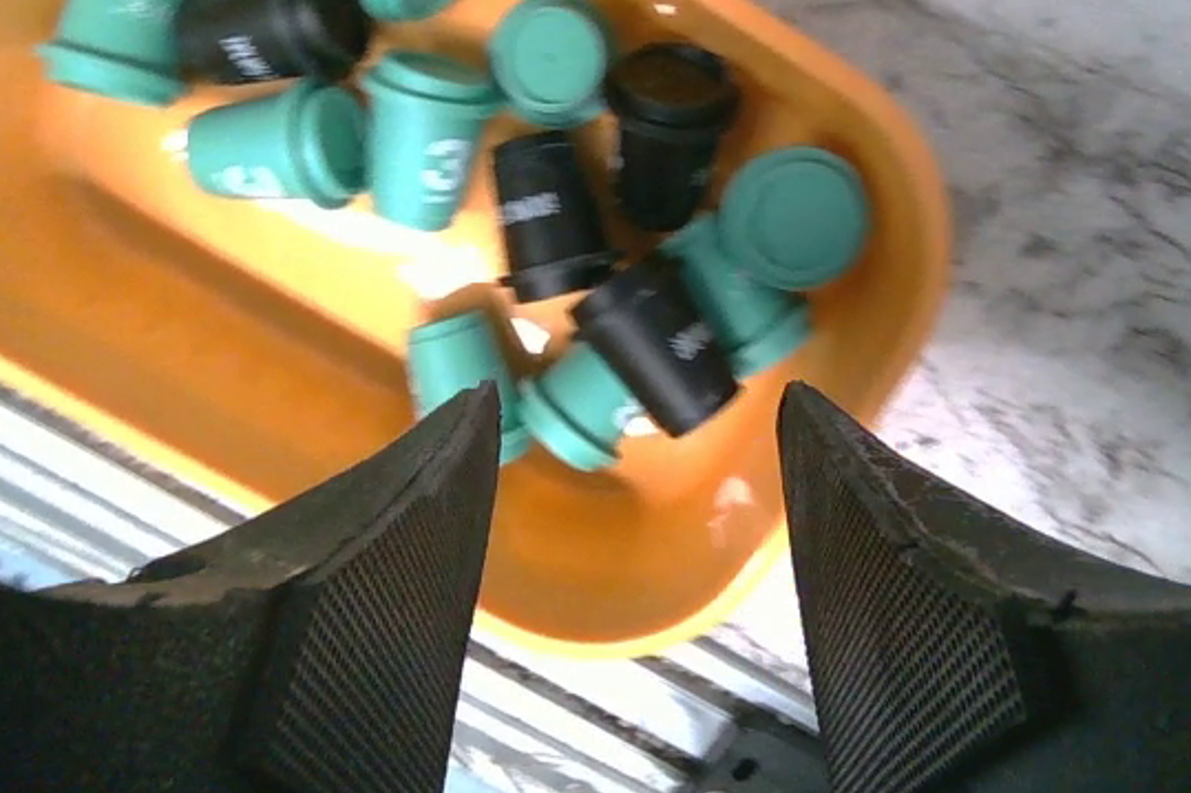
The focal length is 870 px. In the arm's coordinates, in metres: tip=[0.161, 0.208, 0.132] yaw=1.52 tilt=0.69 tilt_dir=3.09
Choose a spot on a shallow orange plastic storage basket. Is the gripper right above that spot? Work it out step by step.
Shallow orange plastic storage basket: at (217, 334)
Going straight down, the gripper lands at: (633, 326)
Offset right in the picture: about -0.125 m
Offset up in the picture: about -0.009 m
Picture right, in the arm's axes = (cos(yaw), sin(yaw)) = (cos(1.52), sin(1.52)) = (0.051, 0.999)
Picture up, in the arm's axes = (-sin(yaw), cos(yaw)) = (-0.999, 0.051)
Move = offset right * picture right + offset up * picture up = -0.125 * (0.051, 0.999) + (-0.009) * (-0.999, 0.051) = (0.003, -0.125) m
Target = tip + move = (0.161, 0.208) + (0.003, -0.125) = (0.164, 0.083) m
Length of the move = sqrt(0.003^2 + (-0.125)^2) = 0.125 m
Lined up (within 0.02 m)? 0.125 >= 0.02, so no
